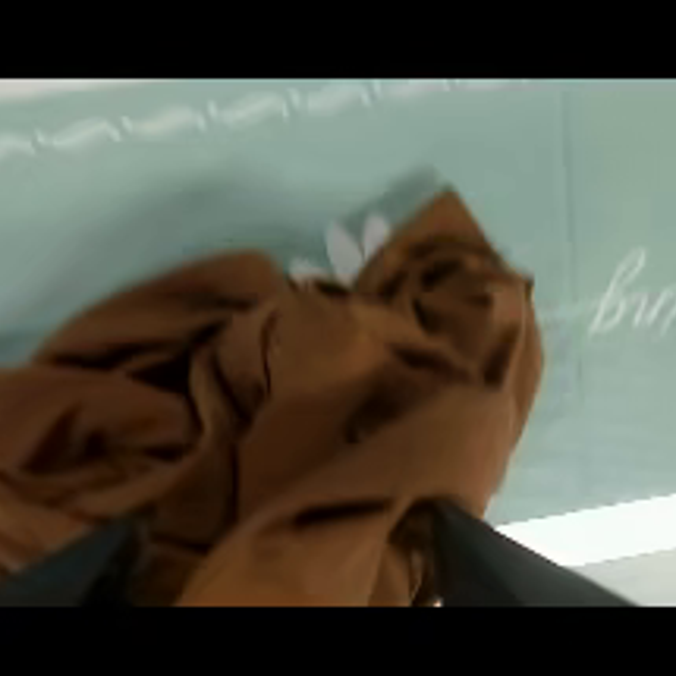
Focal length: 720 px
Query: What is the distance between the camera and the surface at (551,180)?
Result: ~36.2 centimeters
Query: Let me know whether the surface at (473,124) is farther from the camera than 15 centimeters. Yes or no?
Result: Yes
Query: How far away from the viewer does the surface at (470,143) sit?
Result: ~35.1 centimeters
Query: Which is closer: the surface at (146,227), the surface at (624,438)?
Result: The surface at (146,227)
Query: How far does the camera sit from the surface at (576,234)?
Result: ~37.0 centimeters
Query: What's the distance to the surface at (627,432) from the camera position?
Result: ~39.8 centimeters
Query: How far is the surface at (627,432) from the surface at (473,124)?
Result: ~18.3 centimeters
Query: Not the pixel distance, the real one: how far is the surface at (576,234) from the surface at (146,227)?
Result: ~21.0 centimeters
